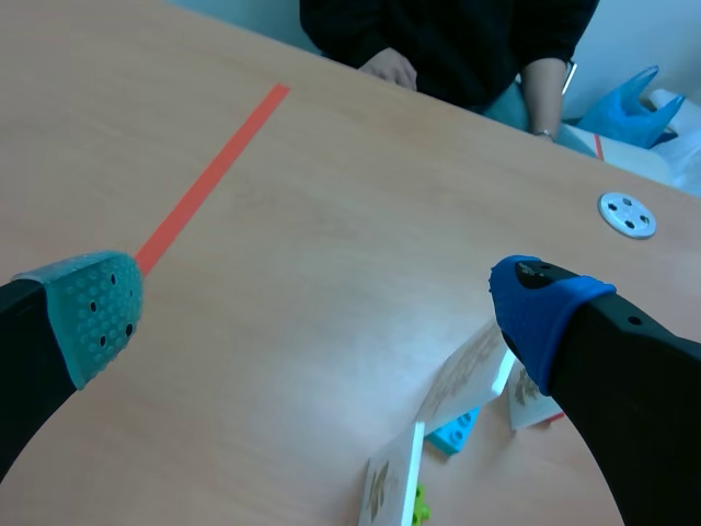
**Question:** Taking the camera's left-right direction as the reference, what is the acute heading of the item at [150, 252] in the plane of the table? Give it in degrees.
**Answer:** approximately 71°

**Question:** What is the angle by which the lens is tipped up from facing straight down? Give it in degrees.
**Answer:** approximately 36°

